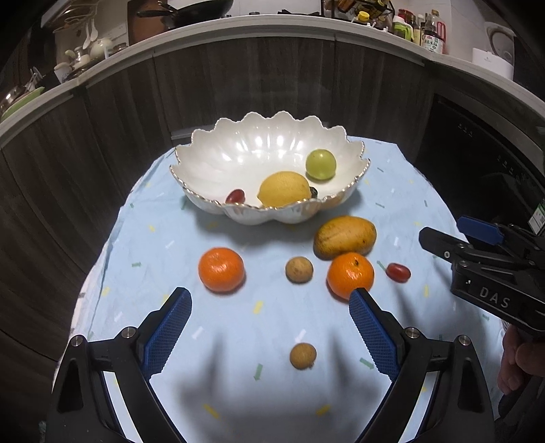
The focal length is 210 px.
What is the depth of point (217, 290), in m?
0.19
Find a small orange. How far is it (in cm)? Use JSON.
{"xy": [351, 271], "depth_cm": 17.8}
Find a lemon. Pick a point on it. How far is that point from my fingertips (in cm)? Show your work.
Where the fingertips would meet: pixel (270, 286), depth ≈ 13.1 cm
Lemon: pixel (282, 188), depth ≈ 23.0 cm
Forward = object depth - fingertip depth = 23.0 - 13.1 = 9.9 cm
Right of the fingertips ≈ 1.4 cm
Down from the fingertips ≈ -8.4 cm
Distance = √(forward² + right² + down²) = √(9.9² + 1.4² + (-8.4)²) = 13.1 cm
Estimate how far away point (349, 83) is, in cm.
53.2
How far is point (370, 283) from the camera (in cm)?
17.9
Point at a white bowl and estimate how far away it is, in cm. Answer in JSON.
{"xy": [224, 159], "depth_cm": 35.1}
